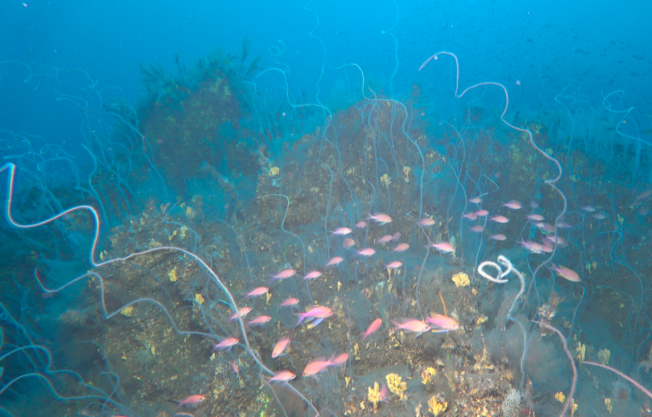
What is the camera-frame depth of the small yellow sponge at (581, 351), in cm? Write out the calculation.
Opposite edges: (581, 343), (579, 361)
Physical span across the line of sight ~ 29.1 cm
Apparent span = sqrt((581 - 579)**2 + (361 - 343)**2) = 18 px
Focal length ~ 250 px
Depth = focal length * physical span / apparent span = 250 * 29.1 / 18 = 404.2 cm
